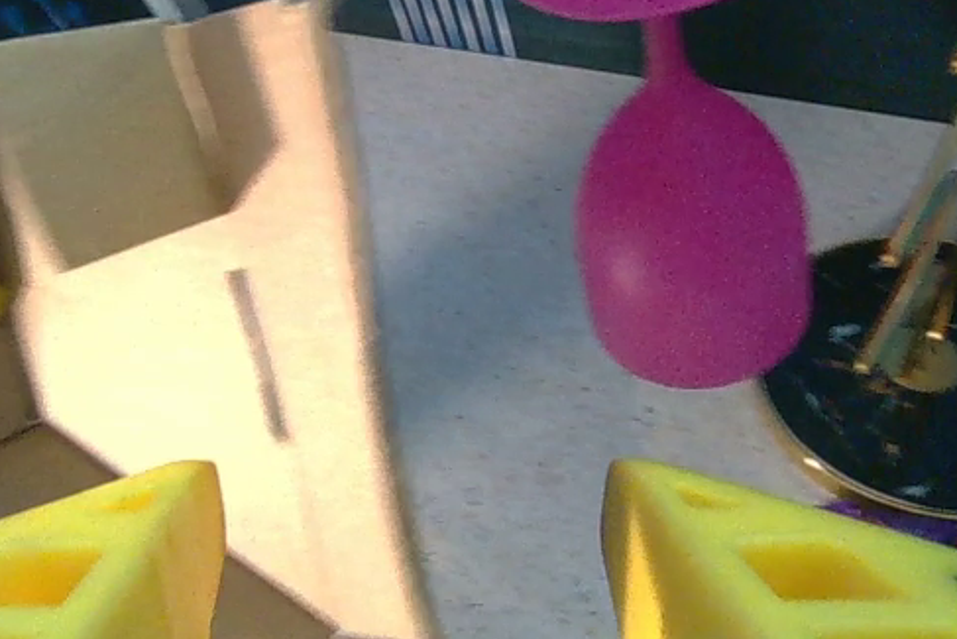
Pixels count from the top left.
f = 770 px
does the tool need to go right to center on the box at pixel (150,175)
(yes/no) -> no
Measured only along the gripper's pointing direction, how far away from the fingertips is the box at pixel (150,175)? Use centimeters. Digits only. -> 5.8
